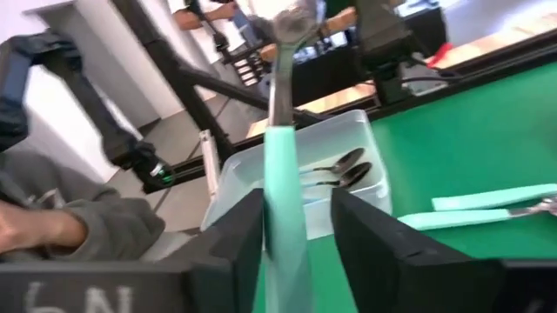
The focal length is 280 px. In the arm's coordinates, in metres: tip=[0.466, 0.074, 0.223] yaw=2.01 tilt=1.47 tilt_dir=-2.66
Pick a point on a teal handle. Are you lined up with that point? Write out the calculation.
Teal handle: pixel (285, 252)
Going straight down, the gripper lands at: (304, 201)
Offset right in the image ~ -0.009 m
Offset up in the image ~ -0.021 m
Image right, in the arm's axes = (cos(yaw), sin(yaw)) = (cos(2.01), sin(2.01)) = (-0.425, 0.905)
Image up, in the arm's axes = (-sin(yaw), cos(yaw)) = (-0.905, -0.425)
Move = offset right * image right + offset up * image up = -0.009 * (-0.425, 0.905) + (-0.021) * (-0.905, -0.425) = (0.023, 0.001) m
Goal = tip + move = (0.466, 0.074) + (0.023, 0.001) = (0.489, 0.075) m
Distance to move = sqrt(0.023**2 + 0.001**2) = 0.023 m
Lined up (within 0.02 m)? 0.023 >= 0.02, so no
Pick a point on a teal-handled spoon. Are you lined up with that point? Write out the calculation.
Teal-handled spoon: pixel (283, 174)
Going straight down, the gripper lands at: (304, 201)
Offset right in the image ~ -0.002 m
Offset up in the image ~ -0.004 m
Image right, in the arm's axes = (cos(yaw), sin(yaw)) = (cos(2.01), sin(2.01)) = (-0.425, 0.905)
Image up, in the arm's axes = (-sin(yaw), cos(yaw)) = (-0.905, -0.425)
Move = offset right * image right + offset up * image up = -0.002 * (-0.425, 0.905) + (-0.004) * (-0.905, -0.425) = (0.004, 0.000) m
Goal = tip + move = (0.466, 0.074) + (0.004, 0.000) = (0.470, 0.074) m
Distance to move = sqrt(0.004**2 + 0.000**2) = 0.004 m
Lined up (within 0.02 m)? 0.004 < 0.02, so yes
